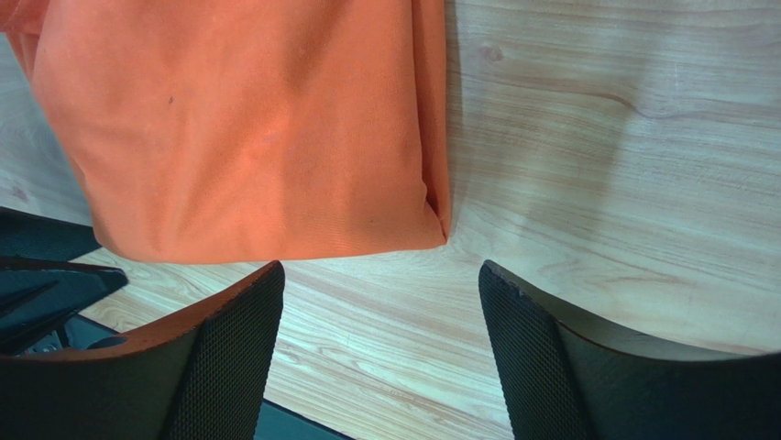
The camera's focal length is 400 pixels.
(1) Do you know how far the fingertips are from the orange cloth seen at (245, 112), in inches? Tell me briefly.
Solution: The orange cloth lies roughly 3.4 inches from the fingertips.
